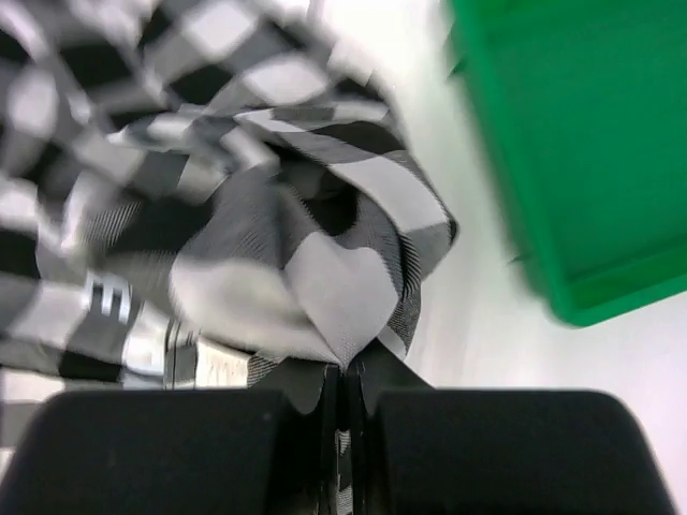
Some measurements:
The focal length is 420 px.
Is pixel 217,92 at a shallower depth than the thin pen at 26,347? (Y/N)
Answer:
I can't spot any thin pen.
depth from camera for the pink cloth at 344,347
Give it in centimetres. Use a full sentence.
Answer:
I don't see any pink cloth in this image.
What's the depth of pixel 608,68 in this frame (centimetres)? Use a full sentence.
Answer:
The range from the camera to pixel 608,68 is 33.9cm.
